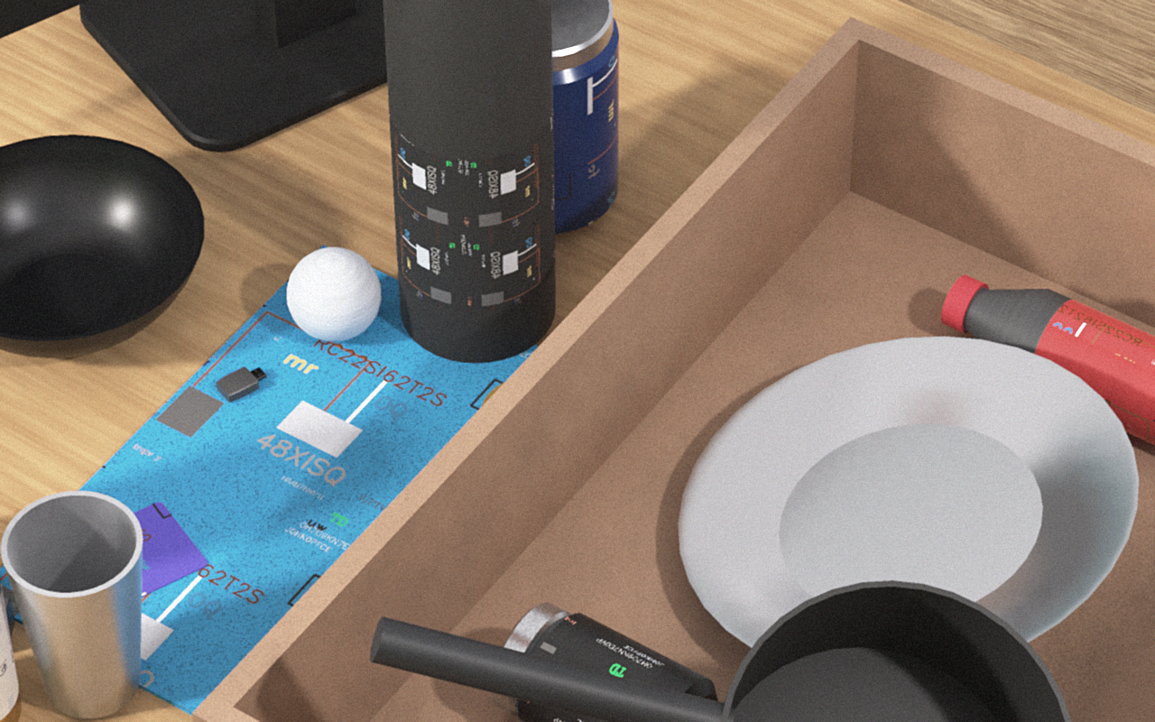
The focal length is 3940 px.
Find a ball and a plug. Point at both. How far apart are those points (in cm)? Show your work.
Ball: pixel (334, 294), depth ≈ 216.3 cm
Plug: pixel (240, 383), depth ≈ 217.0 cm
Offset in the image plane ≈ 7.1 cm
Depth offset = 217.0 - 216.3 = 0.7 cm
Straight-line distance = √(offset in the image plane² + depth offset²) = √(7.1² + 0.7²) = 7.1 cm
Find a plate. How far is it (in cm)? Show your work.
Position in the image: (911, 485)
Opposite edges: (683, 495), (1138, 486)
Span in the image = √((1138 - 683)² + (495 - 486)²) = 455 px
Physical span ≈ 24.1 cm
Depth = focal length × physical span / span in the image = 3940 × 24.1 / 455 = 208.7 cm
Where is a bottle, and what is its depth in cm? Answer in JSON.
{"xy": [1065, 342], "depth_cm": 212.9}
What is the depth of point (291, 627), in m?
1.905
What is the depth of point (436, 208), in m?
2.108
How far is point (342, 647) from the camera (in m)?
1.948
